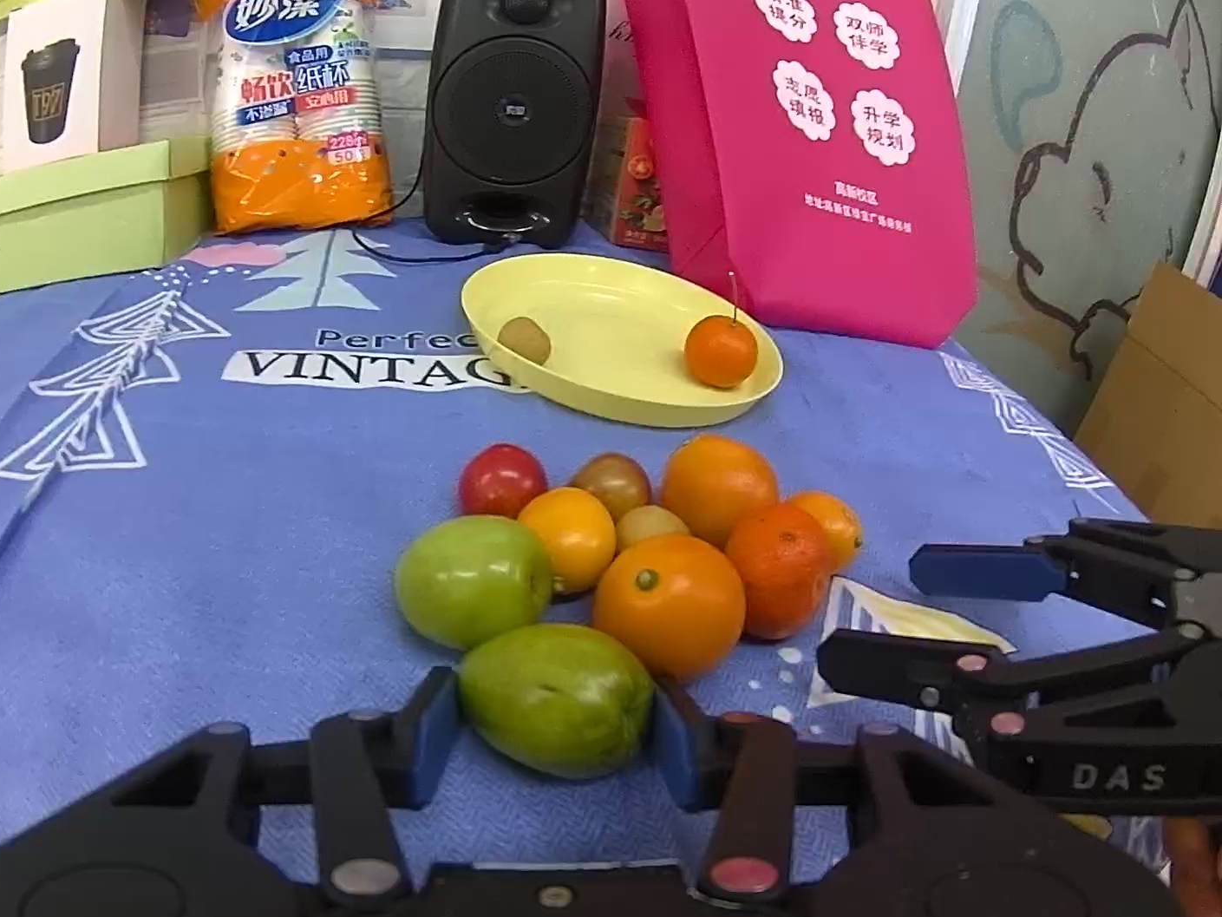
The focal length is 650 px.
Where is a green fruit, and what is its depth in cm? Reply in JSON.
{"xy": [557, 698], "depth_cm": 13.2}
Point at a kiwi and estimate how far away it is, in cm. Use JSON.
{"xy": [525, 338], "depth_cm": 30.2}
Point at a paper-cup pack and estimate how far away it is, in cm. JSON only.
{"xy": [299, 98], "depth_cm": 39.2}
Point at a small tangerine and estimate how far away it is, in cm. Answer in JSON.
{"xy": [720, 351], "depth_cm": 32.5}
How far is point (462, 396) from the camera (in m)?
0.30
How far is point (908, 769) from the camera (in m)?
0.08
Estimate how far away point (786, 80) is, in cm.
38.6
